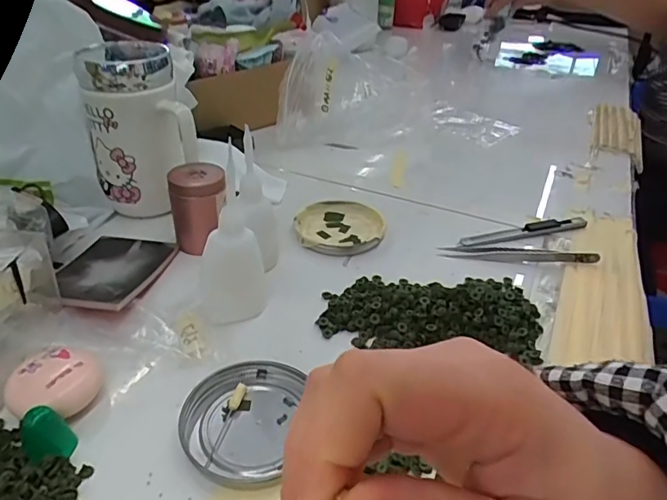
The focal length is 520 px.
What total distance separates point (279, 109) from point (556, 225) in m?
0.343

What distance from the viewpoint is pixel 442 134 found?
2.283ft

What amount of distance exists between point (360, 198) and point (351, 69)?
0.202 meters

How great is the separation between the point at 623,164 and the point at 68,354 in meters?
0.615

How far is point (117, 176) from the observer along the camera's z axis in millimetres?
450

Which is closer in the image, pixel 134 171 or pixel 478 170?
pixel 134 171

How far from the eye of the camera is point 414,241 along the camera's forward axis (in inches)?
18.28

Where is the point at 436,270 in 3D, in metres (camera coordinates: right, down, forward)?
(0.087, 0.017, 0.439)

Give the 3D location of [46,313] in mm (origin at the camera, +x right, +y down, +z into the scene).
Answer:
(-189, 42, 344)

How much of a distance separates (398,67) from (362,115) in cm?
8.0

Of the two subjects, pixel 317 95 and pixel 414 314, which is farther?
pixel 317 95

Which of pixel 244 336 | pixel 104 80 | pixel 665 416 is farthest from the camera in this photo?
pixel 104 80

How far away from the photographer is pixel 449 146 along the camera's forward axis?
0.688 meters

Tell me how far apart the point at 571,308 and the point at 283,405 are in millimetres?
224

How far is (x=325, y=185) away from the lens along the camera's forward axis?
22.10 inches

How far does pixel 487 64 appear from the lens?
1.077m

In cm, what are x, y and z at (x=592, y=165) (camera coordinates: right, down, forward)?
(30.6, -10.0, 62.0)

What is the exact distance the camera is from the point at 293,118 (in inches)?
25.00

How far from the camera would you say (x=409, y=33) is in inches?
54.57

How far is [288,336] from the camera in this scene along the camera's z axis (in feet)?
1.186

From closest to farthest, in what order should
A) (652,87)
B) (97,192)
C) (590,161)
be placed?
(97,192), (590,161), (652,87)

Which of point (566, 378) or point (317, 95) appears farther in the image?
point (317, 95)

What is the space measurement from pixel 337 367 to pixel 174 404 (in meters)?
0.203
